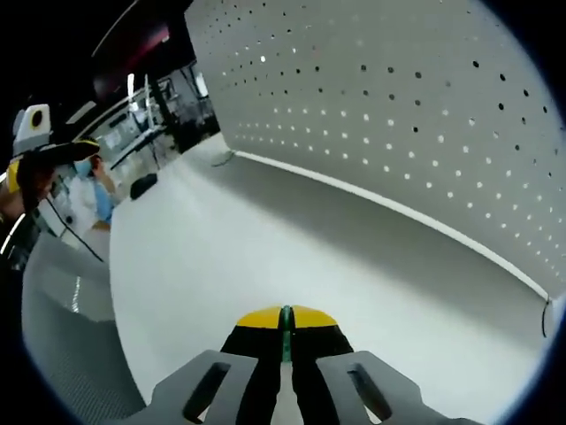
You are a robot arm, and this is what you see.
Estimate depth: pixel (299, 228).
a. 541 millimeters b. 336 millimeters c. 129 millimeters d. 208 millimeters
d. 208 millimeters
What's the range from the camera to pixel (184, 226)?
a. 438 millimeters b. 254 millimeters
b. 254 millimeters
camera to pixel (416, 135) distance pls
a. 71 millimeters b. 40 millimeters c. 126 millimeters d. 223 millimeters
c. 126 millimeters
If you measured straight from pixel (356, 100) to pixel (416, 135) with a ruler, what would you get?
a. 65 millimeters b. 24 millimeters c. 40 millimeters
a. 65 millimeters
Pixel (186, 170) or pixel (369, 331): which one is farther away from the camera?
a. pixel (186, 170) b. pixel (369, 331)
a. pixel (186, 170)
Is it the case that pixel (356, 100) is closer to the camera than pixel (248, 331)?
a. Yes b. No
b. No
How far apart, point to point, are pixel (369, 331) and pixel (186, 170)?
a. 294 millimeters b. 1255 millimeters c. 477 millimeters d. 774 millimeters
c. 477 millimeters
